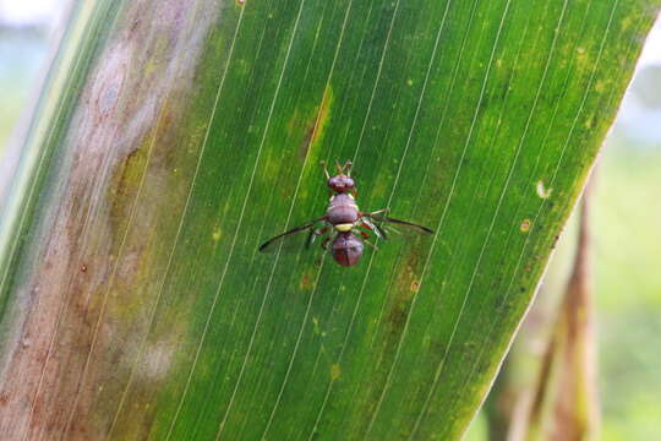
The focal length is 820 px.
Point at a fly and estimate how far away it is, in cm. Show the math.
Location: (345, 222)
Edge pixels: (260, 246), (432, 230)
Size in the image = √((432 − 260)² + (246 − 230)²) = 173 px
True size ≈ 1.4 cm
Depth = focal length × true size ÷ size in the image = 820 × 1.4 ÷ 173 = 6.6 cm
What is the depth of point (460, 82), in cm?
6.3
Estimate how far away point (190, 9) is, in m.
0.06
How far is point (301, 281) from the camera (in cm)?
6.7
